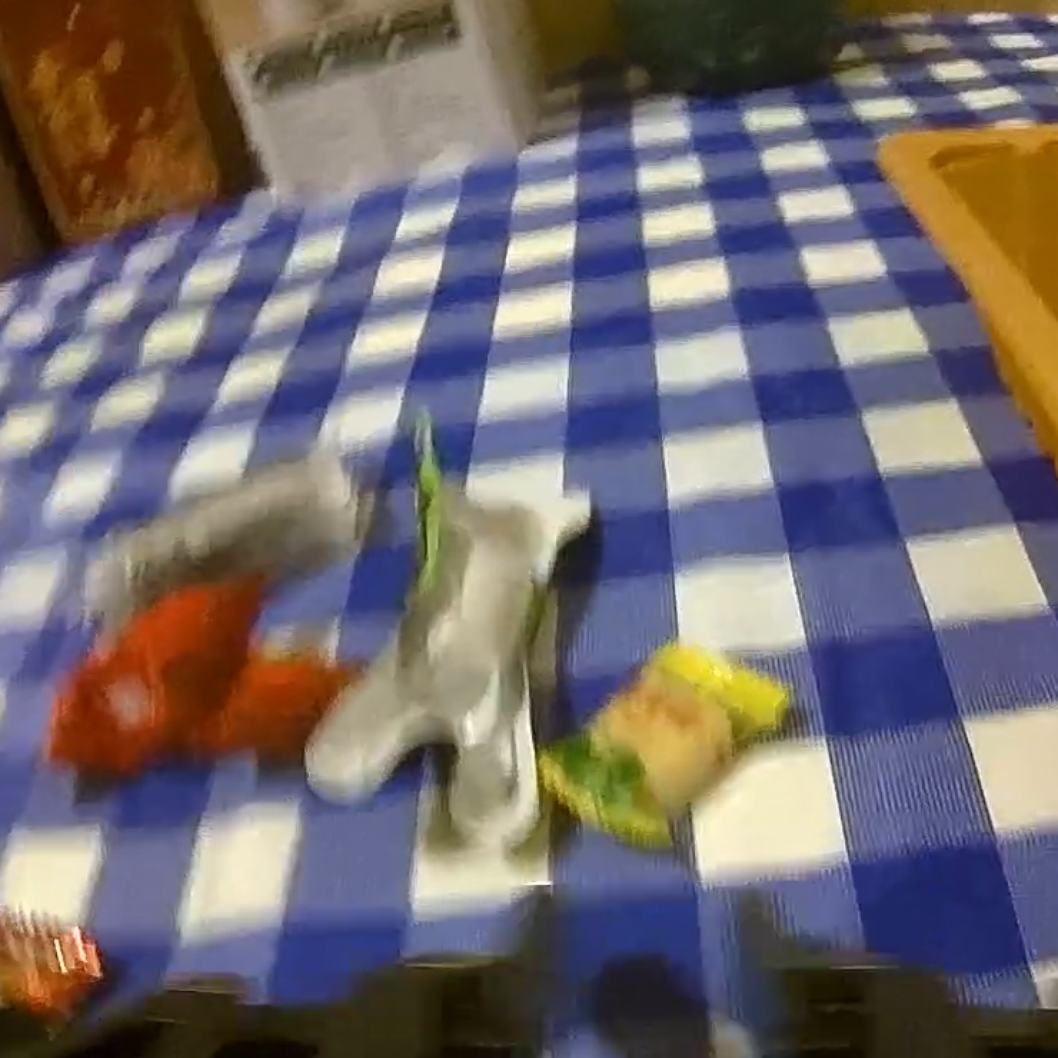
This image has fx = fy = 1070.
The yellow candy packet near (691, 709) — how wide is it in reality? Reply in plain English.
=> The real-world width of the yellow candy packet near (691, 709) is close to 2.6cm.
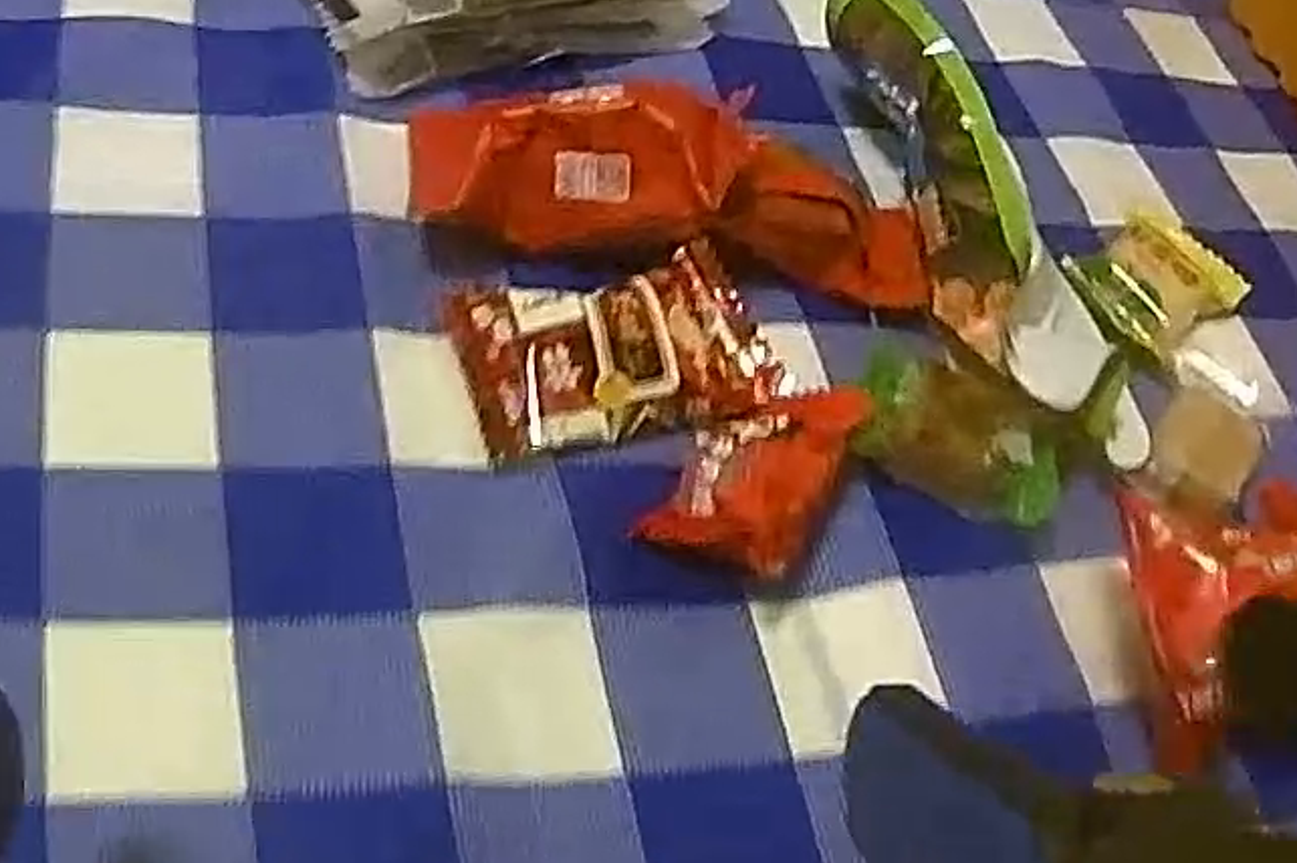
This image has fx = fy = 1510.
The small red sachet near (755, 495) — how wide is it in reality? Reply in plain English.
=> The real-world width of the small red sachet near (755, 495) is close to 2.4cm.
